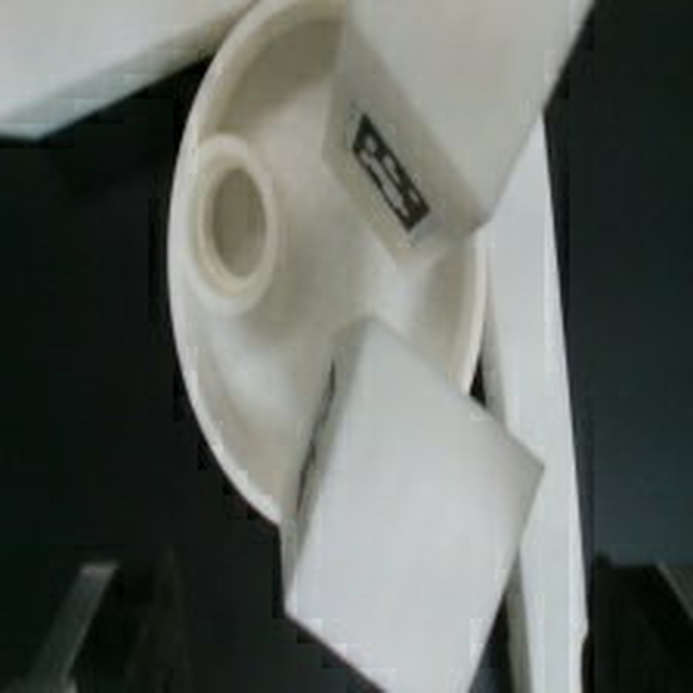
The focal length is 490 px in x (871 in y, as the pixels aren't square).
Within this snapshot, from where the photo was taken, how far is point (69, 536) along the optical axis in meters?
0.20

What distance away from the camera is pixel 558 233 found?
183 mm

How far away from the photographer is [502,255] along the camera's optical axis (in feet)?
0.52

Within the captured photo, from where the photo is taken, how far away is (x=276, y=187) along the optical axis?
0.18 m

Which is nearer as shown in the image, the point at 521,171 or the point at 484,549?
the point at 484,549

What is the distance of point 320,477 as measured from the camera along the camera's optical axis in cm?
9.3

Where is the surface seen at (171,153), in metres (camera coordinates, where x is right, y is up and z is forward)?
(-0.067, 0.040, 0.184)

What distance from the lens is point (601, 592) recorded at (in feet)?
0.26

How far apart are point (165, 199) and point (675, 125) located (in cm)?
19.1

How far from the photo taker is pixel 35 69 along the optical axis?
0.15 meters

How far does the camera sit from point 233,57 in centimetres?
15.4

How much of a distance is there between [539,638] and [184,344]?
13.4 centimetres

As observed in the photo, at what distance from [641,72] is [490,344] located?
3.16 inches

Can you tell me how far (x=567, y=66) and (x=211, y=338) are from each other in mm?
141

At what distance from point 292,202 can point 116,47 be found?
0.06m

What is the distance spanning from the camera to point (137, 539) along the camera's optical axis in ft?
0.65

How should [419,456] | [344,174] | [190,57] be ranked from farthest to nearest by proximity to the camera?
1. [190,57]
2. [344,174]
3. [419,456]

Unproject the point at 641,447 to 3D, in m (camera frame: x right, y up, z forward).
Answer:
(0.114, -0.023, 0.192)

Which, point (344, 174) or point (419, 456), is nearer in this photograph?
point (419, 456)

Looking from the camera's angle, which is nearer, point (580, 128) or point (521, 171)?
point (521, 171)

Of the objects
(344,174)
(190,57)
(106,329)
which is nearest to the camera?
(344,174)

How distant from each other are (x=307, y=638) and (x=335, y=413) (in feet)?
0.41

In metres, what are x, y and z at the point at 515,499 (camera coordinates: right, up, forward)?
(0.030, -0.016, 0.090)
